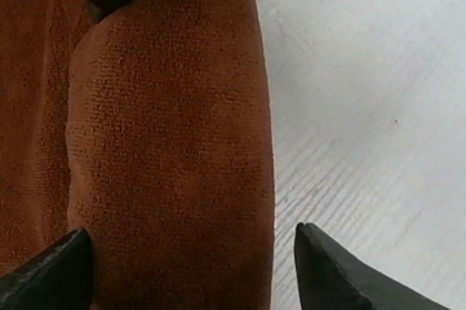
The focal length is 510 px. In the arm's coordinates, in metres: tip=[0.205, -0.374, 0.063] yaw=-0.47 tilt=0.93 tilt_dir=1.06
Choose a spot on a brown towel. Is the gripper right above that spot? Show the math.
Brown towel: at (123, 128)
Going straight down, the gripper lands at: (197, 234)
Error right in the image ~ -0.020 m
Error up in the image ~ 0.029 m
Image right, in the arm's axes = (cos(yaw), sin(yaw)) = (cos(-0.47), sin(-0.47)) = (0.892, -0.453)
Image up, in the arm's axes = (-sin(yaw), cos(yaw)) = (0.453, 0.892)
Move = error right * image right + error up * image up = -0.020 * (0.892, -0.453) + 0.029 * (0.453, 0.892) = (-0.005, 0.035) m
Target = tip + move = (0.205, -0.374) + (-0.005, 0.035) = (0.200, -0.339) m
Distance to move = sqrt((-0.005)**2 + 0.035**2) = 0.035 m
Lined up (within 0.02 m)? 0.035 >= 0.02, so no
